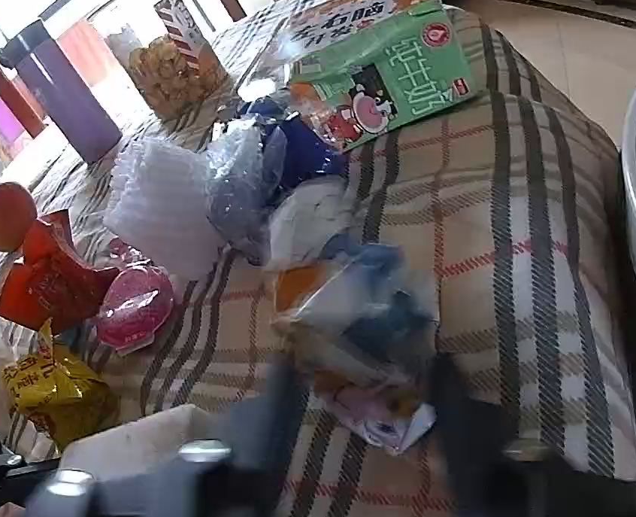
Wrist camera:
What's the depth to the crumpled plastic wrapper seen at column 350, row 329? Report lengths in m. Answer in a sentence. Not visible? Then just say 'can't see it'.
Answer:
Seen from the camera, the crumpled plastic wrapper seen at column 350, row 329 lies at a depth of 0.106 m.
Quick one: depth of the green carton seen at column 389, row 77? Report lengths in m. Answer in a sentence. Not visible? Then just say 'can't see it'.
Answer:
From the viewpoint of this photo, the green carton seen at column 389, row 77 is 0.208 m away.
